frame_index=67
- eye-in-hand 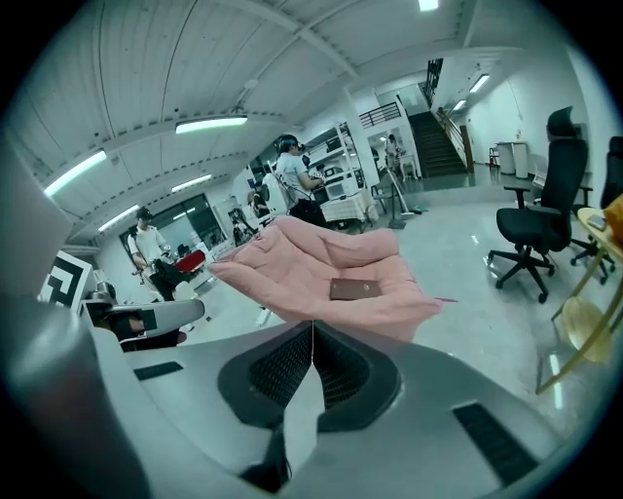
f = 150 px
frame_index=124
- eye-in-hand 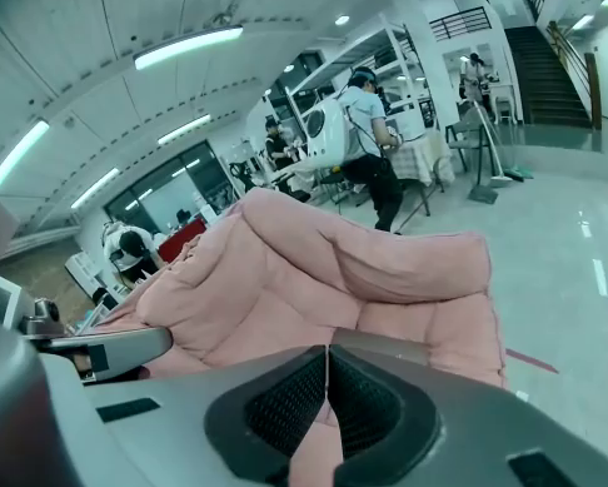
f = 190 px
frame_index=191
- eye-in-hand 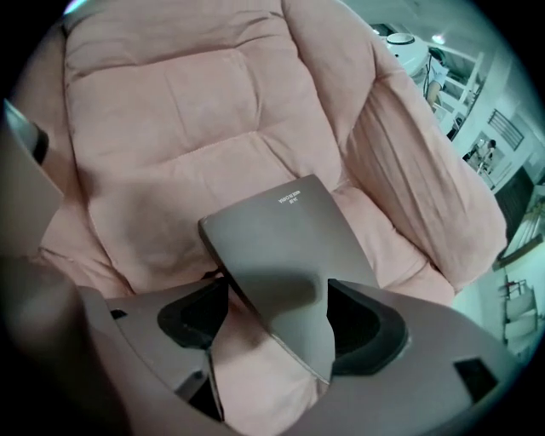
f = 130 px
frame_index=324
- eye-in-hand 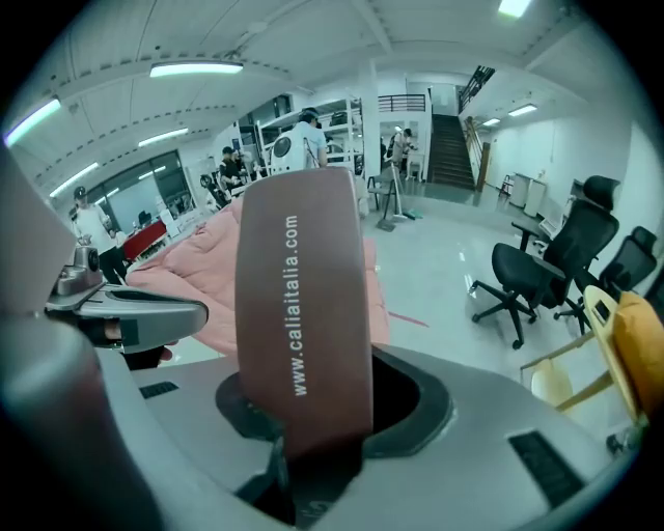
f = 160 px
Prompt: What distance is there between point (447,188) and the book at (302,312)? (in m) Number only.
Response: 4.64

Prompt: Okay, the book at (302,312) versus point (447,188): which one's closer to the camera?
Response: book at (302,312)

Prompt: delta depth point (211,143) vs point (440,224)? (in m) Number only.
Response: 1.20

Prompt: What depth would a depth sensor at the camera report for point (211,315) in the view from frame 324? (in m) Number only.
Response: 0.30

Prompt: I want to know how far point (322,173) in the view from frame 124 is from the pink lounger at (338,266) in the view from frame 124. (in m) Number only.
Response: 2.23

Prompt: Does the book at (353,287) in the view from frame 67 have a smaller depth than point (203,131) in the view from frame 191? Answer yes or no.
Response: No

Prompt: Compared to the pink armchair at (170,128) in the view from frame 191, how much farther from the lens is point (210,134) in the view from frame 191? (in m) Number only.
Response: 0.03

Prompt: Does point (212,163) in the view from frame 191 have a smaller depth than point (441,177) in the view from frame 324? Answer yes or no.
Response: Yes

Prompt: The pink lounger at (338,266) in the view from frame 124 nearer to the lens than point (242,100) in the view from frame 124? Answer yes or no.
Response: Yes

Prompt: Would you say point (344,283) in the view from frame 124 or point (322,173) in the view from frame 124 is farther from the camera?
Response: point (322,173) in the view from frame 124

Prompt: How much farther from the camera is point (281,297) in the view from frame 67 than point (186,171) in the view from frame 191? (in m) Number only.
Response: 0.27

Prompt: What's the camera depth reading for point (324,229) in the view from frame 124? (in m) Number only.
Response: 0.53

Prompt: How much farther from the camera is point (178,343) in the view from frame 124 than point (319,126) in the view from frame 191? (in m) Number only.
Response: 0.15

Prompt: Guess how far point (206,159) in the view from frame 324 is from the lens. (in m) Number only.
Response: 3.40

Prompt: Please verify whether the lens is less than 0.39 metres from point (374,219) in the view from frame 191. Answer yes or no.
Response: Yes

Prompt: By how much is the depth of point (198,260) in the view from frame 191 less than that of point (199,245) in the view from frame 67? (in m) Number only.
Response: 4.12

